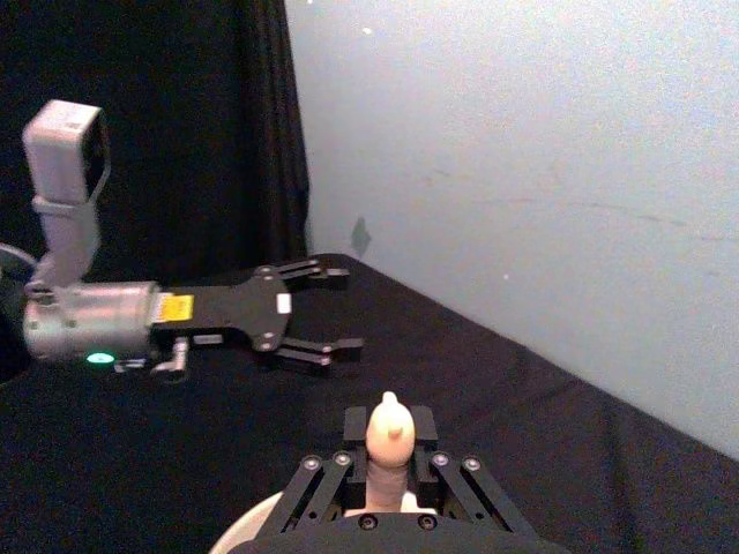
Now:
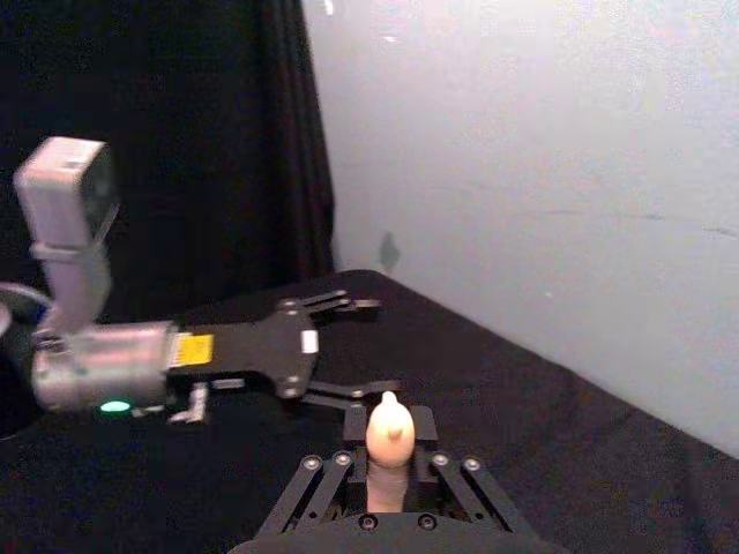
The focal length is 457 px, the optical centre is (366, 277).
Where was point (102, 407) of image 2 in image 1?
[88, 359]
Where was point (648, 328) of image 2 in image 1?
[592, 306]
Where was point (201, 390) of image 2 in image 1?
[182, 344]
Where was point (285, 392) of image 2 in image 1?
[261, 346]
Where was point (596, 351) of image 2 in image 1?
[547, 328]
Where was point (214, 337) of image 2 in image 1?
[194, 297]
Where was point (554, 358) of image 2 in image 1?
[510, 336]
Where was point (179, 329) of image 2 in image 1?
[162, 289]
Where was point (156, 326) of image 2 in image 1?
[140, 285]
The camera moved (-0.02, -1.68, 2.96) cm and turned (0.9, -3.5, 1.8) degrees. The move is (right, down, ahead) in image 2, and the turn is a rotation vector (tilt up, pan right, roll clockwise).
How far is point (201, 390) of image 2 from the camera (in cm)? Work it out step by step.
Same point in image 1: (182, 344)
Lens distortion: small
Corrected for the turn = (182, 344) rotated by (-0.9, 3.5, -1.8) degrees = (216, 355)
Parallax in y = 355 - 390 = -35 px
Pixels from centre = 355 - 277 = 78 px
Depth = (focal length × move down - pixels from centre × move ahead) / parallax = (457 × (-1.68) - 78 × 2.96) / (-35) = (-767.76 - 230.88) / (-35) = -998.64 / (-35) = 28.5 cm
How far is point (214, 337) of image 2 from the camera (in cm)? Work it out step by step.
Same point in image 1: (194, 297)
Lens distortion: small
Corrected for the turn = (194, 297) rotated by (-0.9, 3.5, -1.8) degrees = (226, 309)
Parallax in y = 309 - 337 = -28 px
Pixels from centre = 309 - 277 = 32 px
Depth = (focal length × move down - pixels from centre × move ahead) / parallax = (457 × (-1.68) - 32 × 2.96) / (-28) = (-767.76 - 94.72) / (-28) = -862.48 / (-28) = 30.8 cm
